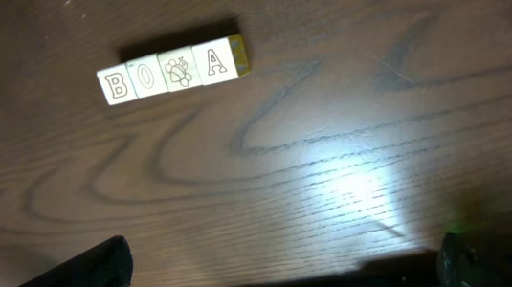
Teleop check: in the wrist view, should I jog up or down to line up with the football-and-A block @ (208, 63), and how far?
Answer:
33 millimeters up.
Along the gripper's forward direction, how far do the fingertips have left to the football-and-A block?
Answer:
160 millimeters.
Is the football-and-A block leftward or rightward of the gripper?
Answer:
Left.
